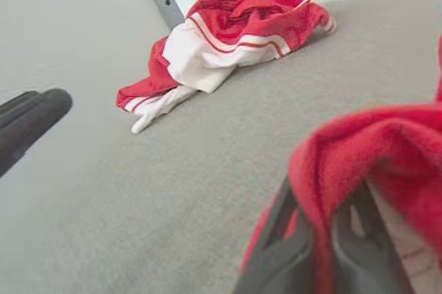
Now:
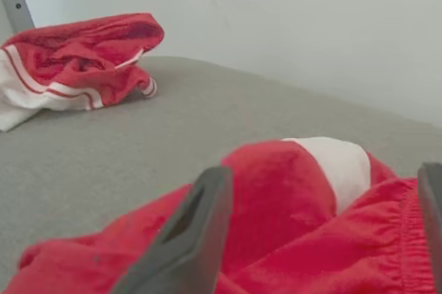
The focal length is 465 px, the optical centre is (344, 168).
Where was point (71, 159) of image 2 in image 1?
[285, 99]
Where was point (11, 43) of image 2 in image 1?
[194, 11]
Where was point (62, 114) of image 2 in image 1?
[255, 67]
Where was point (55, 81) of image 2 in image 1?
[244, 34]
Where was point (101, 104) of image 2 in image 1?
[288, 49]
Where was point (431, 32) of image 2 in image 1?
out of view
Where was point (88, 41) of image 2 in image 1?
out of view
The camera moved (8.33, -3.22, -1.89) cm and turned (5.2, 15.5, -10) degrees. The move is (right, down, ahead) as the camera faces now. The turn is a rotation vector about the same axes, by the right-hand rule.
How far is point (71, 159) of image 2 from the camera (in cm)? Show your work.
Match in image 1: (285, 99)
Lens distortion: small
Without the rotation = (285, 99) rotated by (-5.2, -15.5, 10) degrees = (162, 117)
Disparity in x = 162 - 71 = 91 px
Pixels from centre = 162 - 344 = -182 px
Depth = (focal length * move right - pixels from centre * move ahead) / disparity = (465 * 8.33 - (-182) * (-1.89)) / 91 = (3873.45 - 343.98) / 91 = 3529.47 / 91 = 38.8 cm
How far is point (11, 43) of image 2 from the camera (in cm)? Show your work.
Match in image 1: (194, 11)
Lens distortion: too large to triangulate
Depth by eye ~ 46.7 cm
